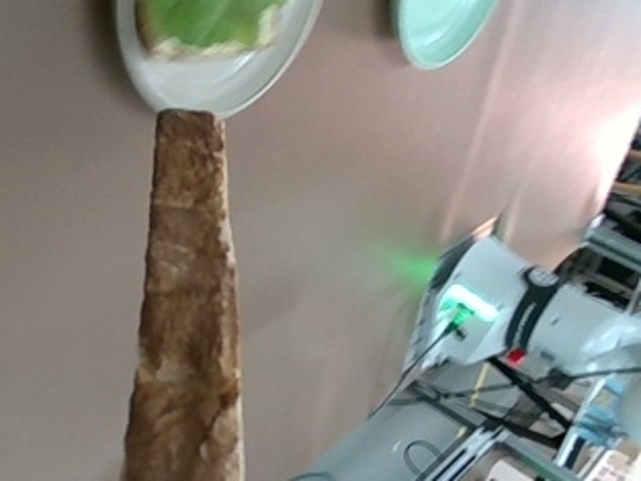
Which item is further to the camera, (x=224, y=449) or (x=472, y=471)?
(x=472, y=471)

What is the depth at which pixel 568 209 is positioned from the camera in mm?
1601

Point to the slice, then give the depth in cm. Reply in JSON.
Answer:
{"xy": [183, 408], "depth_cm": 12.3}

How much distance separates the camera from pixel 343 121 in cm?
78.4

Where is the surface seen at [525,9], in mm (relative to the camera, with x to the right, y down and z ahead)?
(244, -278, 1008)

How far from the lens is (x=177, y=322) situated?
13.4 centimetres

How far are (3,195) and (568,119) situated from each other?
41.31 inches

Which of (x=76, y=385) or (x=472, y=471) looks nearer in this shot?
(x=76, y=385)

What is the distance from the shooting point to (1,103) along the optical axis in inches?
18.36

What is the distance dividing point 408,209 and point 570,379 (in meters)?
0.376

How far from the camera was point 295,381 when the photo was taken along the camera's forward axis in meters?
0.977

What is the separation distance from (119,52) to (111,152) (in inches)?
3.25

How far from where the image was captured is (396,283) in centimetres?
108.1

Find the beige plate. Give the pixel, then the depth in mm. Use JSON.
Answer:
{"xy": [224, 95], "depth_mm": 602}

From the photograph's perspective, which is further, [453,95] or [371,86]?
[453,95]

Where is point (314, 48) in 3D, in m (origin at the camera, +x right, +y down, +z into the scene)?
(-0.007, -0.164, 0.694)

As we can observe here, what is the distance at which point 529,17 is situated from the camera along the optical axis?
102.7 cm

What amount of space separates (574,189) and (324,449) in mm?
738

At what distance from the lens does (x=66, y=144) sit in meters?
0.521
